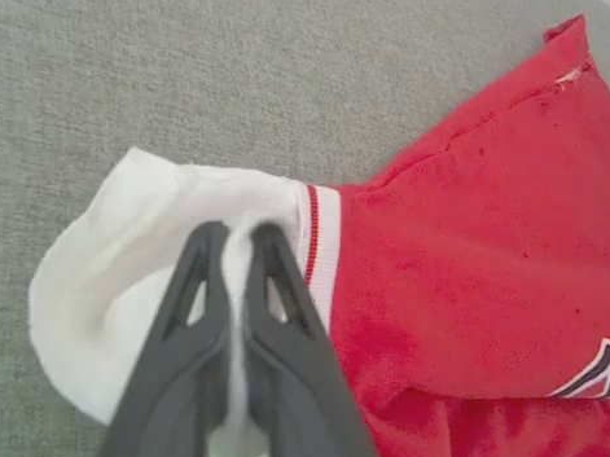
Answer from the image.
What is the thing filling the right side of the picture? It is a piece of red fabric that looks like part of a garment.
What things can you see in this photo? A red and white garment on a grey surface, with dark gripper fingers in front of it.
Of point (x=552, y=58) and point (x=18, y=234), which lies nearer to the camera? point (x=18, y=234)
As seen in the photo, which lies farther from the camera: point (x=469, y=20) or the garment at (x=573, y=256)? point (x=469, y=20)
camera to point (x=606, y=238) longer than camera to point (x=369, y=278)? Yes
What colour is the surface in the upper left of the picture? Grey
